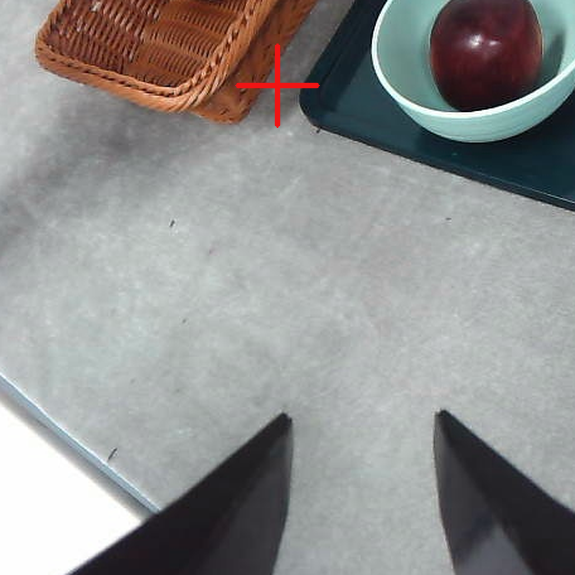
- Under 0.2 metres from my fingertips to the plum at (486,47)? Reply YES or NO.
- NO
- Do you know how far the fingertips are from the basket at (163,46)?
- Roughly 0.438 metres
